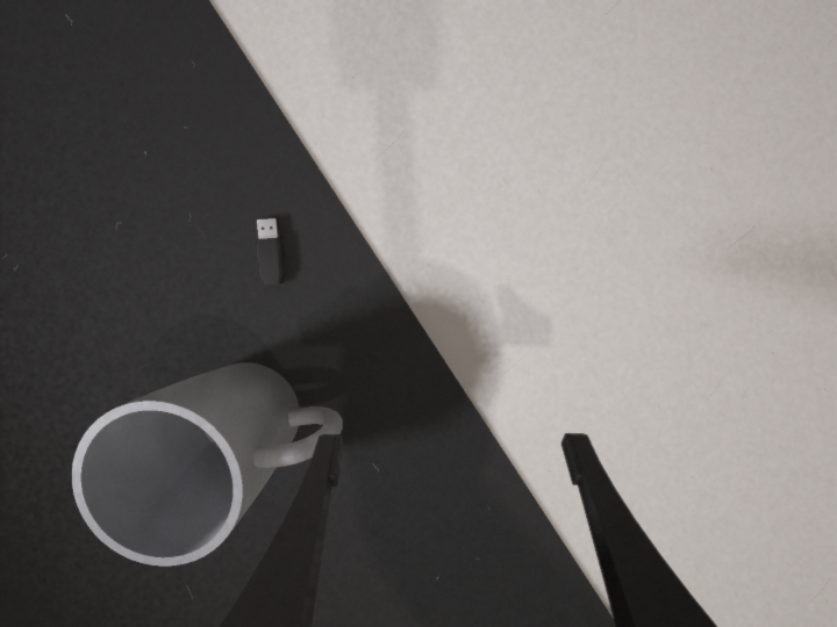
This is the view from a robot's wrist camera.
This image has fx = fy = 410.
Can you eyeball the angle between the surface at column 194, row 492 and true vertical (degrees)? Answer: 3 deg
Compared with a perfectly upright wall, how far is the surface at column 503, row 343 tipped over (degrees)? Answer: 90 deg
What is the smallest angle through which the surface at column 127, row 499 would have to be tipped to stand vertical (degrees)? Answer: 1 deg
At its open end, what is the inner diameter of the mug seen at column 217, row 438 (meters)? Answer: 0.069 m
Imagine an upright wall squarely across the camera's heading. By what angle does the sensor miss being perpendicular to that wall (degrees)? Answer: 7 deg
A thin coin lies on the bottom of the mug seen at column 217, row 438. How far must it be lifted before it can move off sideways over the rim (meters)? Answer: 0.086 m
